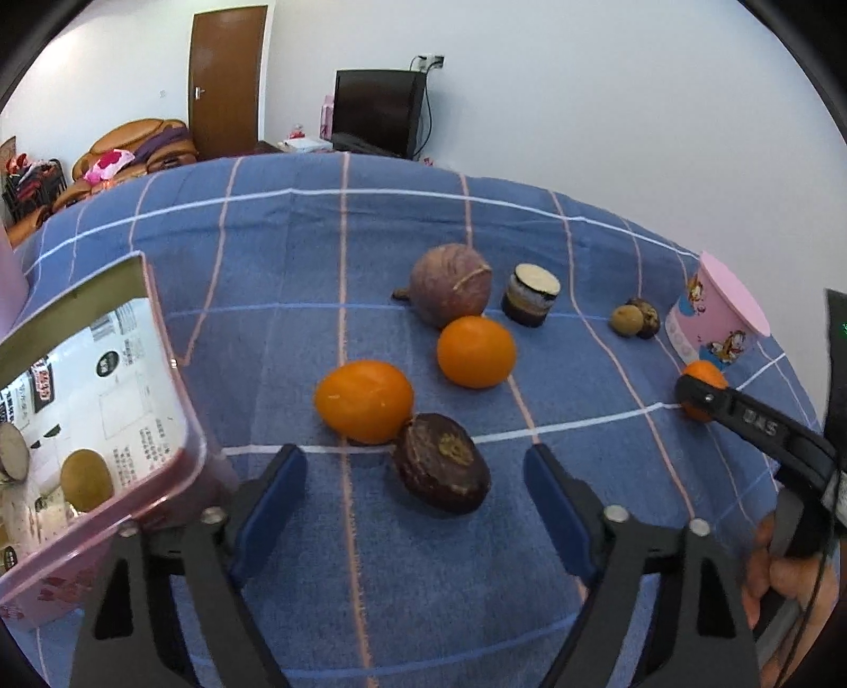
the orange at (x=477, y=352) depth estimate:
14.9 cm
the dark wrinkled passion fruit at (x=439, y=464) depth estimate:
10.9 cm
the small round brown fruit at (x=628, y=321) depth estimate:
21.4 cm
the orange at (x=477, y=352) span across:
4.0 cm
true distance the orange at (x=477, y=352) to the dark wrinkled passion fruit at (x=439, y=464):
6.1 cm
